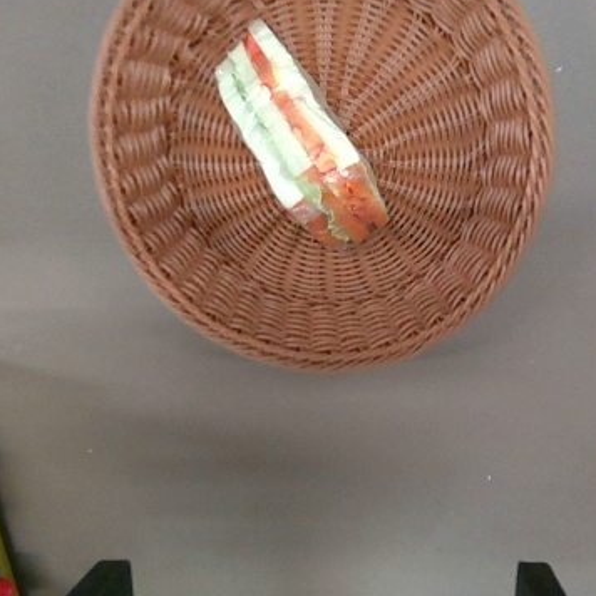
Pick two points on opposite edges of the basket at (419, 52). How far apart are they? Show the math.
Actual size ≈ 29.1 cm
Edge pixels: (94, 162), (551, 162)
Size in pixels = 551 − 94 = 457 px
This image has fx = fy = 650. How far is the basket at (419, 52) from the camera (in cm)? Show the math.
Depth = focal length × actual size / size in pixels = 650 × 29.1 / 457 = 41.4 cm
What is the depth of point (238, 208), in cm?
46.2
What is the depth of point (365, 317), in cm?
48.4
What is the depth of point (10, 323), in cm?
51.6
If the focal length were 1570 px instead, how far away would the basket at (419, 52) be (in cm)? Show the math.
Depth = focal length × actual size / size in pixels = 1570 × 29.1 / 457 = 100.0 cm
